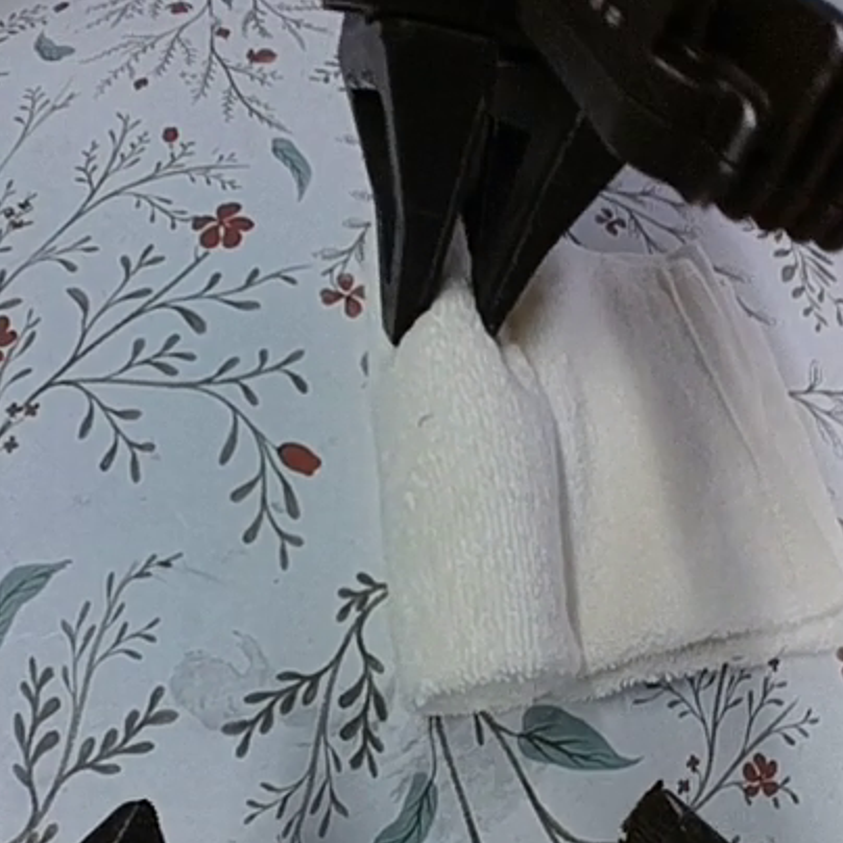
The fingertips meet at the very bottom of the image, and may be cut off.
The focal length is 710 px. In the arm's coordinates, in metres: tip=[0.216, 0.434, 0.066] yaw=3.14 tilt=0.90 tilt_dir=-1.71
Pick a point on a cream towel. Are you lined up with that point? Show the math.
Cream towel: at (608, 514)
Going straight down, the gripper lands at: (355, 820)
Gap right in the picture ≈ 0.059 m
Gap up in the picture ≈ 0.067 m
Picture right, in the arm's axes = (cos(yaw), sin(yaw)) = (cos(3.14), sin(3.14)) = (-1.000, 0.002)
Picture up, in the arm's axes = (-sin(yaw), cos(yaw)) = (-0.002, -1.000)
Move = gap right × picture right + gap up × picture up = 0.059 × (-1.000, 0.002) + 0.067 × (-0.002, -1.000) = (-0.059, -0.067) m
Goal = tip + move = (0.216, 0.434) + (-0.059, -0.067) = (0.157, 0.367) m
Length of the move = √((-0.059)² + (-0.067)²) = 0.089 m
Lined up (within 0.02 m)? 0.089 ≥ 0.02, so no
